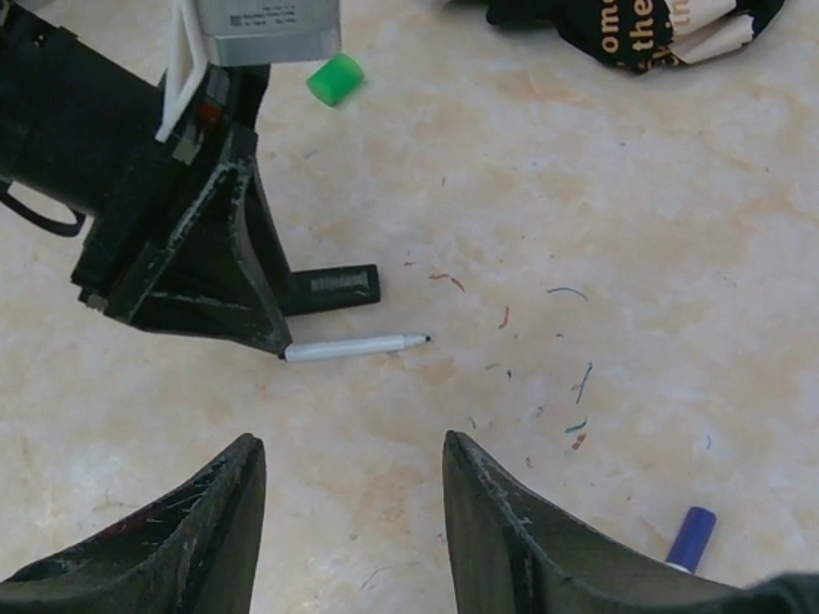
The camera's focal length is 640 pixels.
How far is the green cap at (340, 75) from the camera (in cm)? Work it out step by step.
Physical size ≈ 3.6 cm
Edge pixels: (316, 97), (357, 62)
Apparent size = sqrt((357 - 316)^2 + (97 - 62)^2) = 54 px
Distance = focal length * physical size / apparent size = 640 * 3.6 / 54 = 42.7 cm
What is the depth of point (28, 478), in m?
0.360
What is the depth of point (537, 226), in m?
0.377
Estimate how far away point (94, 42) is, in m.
0.492
